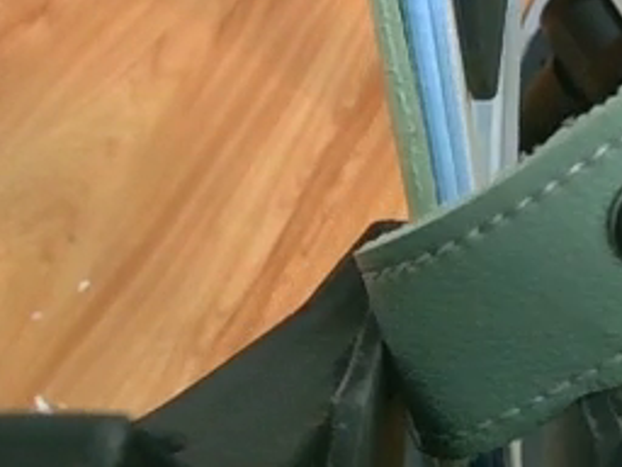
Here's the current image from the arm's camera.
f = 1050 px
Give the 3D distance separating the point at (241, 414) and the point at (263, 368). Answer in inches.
approx. 0.5 in
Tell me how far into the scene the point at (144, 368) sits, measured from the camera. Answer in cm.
approx. 52.2 cm
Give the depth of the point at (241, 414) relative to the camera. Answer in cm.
approx. 8.1 cm
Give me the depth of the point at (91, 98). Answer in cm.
approx. 58.8 cm
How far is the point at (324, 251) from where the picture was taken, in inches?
approx. 23.2 in
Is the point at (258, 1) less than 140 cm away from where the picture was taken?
yes
